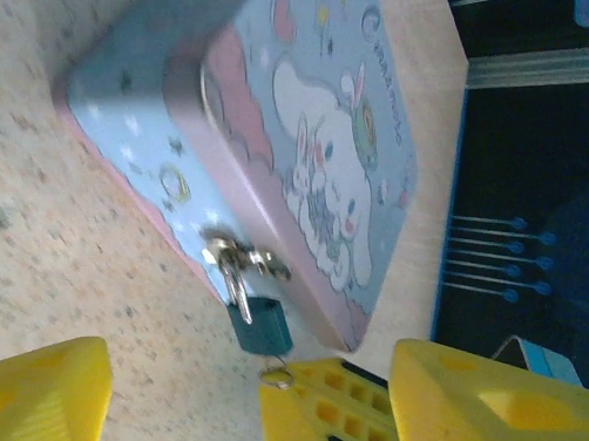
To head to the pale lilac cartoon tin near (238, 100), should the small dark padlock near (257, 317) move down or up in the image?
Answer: up
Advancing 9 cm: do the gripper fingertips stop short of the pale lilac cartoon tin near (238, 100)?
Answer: no
